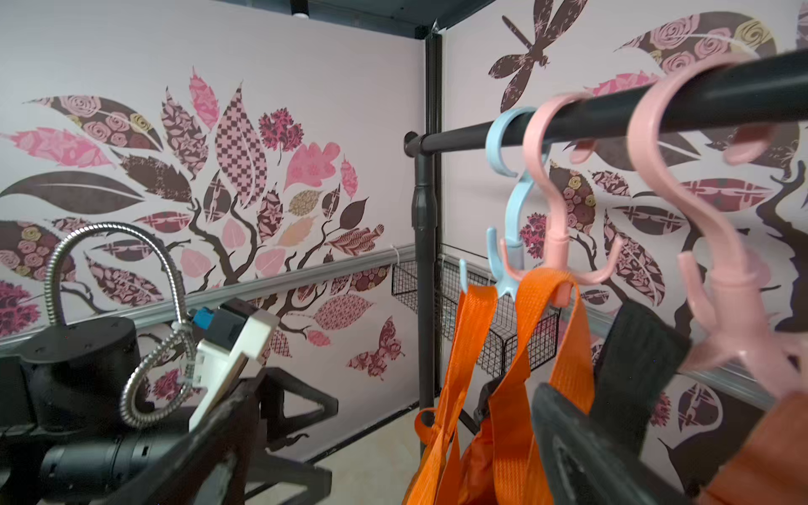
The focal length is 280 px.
end effector tip to the wide orange strap at column 478, row 304 distance: 5 in
